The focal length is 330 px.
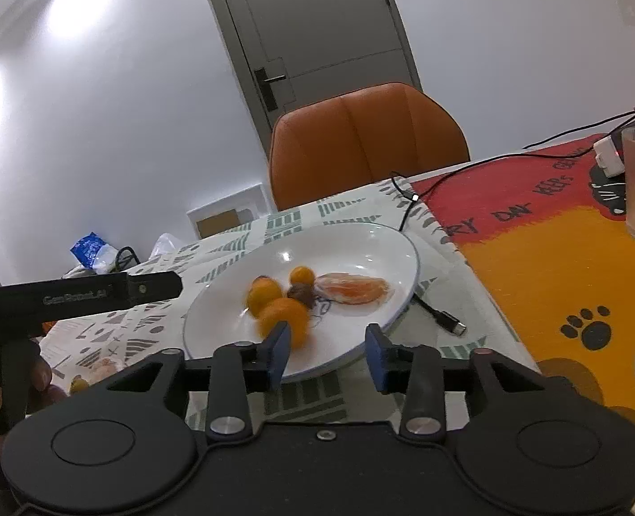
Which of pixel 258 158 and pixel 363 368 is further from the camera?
pixel 258 158

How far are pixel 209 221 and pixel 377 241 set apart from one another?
161.0 centimetres

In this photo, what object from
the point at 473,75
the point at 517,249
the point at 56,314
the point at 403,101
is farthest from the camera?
the point at 473,75

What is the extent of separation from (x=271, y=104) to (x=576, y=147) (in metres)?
1.437

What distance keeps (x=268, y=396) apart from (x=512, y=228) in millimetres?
287

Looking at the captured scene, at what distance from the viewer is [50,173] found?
1591 millimetres

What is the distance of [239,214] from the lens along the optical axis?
177.4 cm

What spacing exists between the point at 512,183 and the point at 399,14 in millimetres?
1482

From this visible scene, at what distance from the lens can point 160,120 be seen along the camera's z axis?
1.544 metres

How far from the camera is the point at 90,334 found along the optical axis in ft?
1.313

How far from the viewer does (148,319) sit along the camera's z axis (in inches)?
14.74

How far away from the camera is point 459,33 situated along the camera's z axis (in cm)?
93.5

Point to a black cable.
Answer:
(440, 314)

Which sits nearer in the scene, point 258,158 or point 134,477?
point 134,477

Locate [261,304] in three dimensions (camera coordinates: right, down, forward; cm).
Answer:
(-4.8, 4.0, 28.0)

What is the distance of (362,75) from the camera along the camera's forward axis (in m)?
1.500

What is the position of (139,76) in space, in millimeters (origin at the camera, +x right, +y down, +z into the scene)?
(-971, -970, 1418)

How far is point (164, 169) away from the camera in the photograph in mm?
1666
